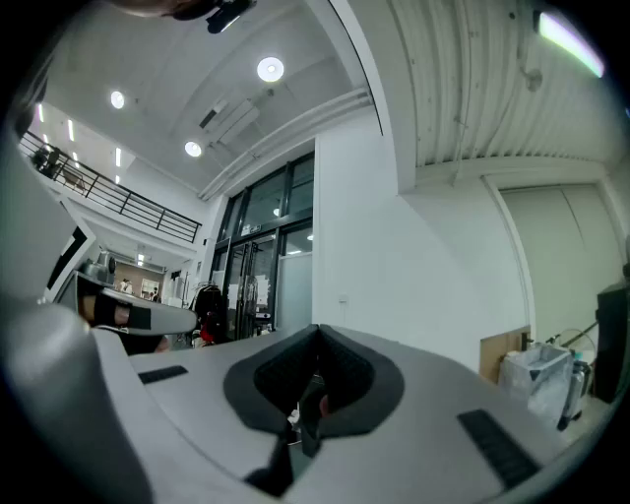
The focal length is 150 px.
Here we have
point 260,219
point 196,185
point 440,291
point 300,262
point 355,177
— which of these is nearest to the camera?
point 440,291

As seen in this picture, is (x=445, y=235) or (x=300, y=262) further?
(x=300, y=262)

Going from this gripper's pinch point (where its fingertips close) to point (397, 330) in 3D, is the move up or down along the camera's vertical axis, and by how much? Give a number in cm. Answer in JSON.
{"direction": "down", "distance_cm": 68.1}

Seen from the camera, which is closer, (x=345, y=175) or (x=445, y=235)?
(x=445, y=235)

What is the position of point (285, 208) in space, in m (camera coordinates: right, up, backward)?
(-0.675, 0.961, -3.081)

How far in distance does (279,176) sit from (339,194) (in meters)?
2.489

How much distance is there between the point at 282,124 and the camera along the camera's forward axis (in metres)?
3.150

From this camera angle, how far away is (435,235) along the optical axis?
4.256 feet

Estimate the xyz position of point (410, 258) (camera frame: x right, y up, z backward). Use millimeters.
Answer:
(942, -54, -1362)

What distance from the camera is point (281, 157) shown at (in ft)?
11.166

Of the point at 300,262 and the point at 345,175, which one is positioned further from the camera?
the point at 300,262

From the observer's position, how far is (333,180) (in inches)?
85.11

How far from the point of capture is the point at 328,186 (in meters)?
2.174

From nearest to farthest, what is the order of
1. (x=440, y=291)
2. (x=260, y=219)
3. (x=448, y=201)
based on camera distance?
(x=440, y=291) → (x=448, y=201) → (x=260, y=219)

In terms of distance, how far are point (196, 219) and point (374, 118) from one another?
6.360 metres

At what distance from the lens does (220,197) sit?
456.3cm

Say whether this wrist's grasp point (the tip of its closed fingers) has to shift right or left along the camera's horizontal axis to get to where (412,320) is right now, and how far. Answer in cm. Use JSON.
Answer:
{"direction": "right", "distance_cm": 89.9}

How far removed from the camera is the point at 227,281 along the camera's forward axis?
3302 mm

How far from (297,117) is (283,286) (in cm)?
357.9

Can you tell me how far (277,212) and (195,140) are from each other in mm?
3726

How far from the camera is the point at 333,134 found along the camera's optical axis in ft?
8.511

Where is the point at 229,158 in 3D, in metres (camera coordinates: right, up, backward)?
(-2.851, 3.064, -3.975)

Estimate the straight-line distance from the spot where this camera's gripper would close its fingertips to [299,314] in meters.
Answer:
2.252

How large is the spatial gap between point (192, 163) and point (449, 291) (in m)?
7.101

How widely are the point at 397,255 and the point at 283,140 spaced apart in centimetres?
370.7

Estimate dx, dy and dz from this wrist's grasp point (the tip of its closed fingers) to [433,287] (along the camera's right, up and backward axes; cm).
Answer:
(110.2, -27.7, -107.6)

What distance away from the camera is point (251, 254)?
3.065 m
